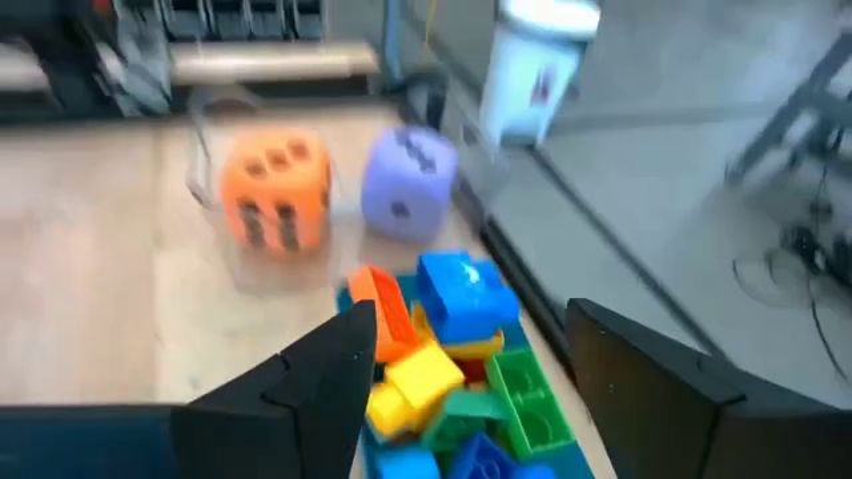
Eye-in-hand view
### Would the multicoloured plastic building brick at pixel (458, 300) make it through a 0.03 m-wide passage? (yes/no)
no

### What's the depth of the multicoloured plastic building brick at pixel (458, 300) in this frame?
0.277 m

